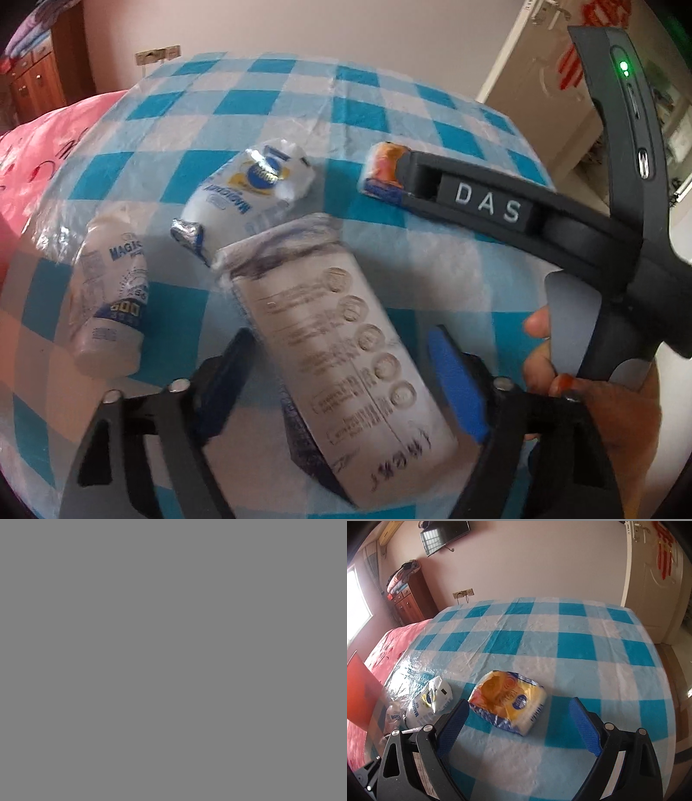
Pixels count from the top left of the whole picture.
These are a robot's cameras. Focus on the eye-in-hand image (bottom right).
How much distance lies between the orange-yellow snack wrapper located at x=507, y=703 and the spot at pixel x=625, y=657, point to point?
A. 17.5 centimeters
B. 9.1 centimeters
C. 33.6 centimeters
A
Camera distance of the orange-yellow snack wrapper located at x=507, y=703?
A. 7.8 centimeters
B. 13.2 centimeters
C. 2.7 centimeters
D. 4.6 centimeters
B
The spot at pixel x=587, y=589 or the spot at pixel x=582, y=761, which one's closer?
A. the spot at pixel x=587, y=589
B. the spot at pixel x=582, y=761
B
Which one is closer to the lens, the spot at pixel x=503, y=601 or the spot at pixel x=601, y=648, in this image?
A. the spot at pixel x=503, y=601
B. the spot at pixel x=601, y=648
B
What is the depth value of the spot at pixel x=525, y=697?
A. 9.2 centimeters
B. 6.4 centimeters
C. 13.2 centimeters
C
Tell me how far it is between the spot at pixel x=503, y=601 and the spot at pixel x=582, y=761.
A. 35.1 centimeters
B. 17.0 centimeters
A
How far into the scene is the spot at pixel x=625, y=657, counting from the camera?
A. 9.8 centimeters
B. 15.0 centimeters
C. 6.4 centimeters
B
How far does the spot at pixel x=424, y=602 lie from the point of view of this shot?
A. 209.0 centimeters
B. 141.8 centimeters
B
